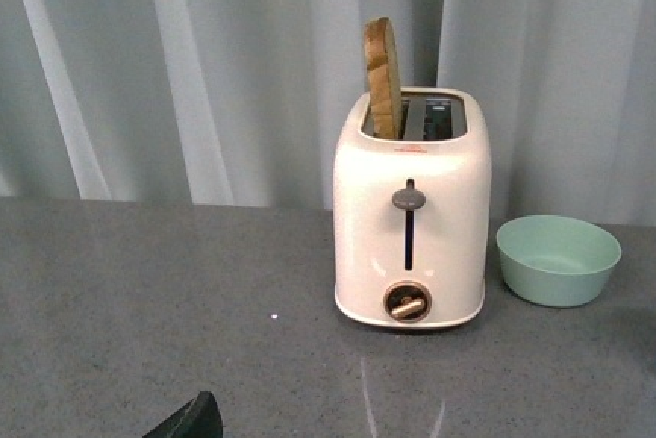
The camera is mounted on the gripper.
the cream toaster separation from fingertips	36 centimetres.
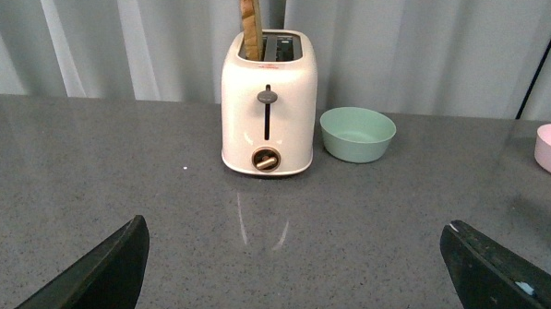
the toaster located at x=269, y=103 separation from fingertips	36 centimetres.
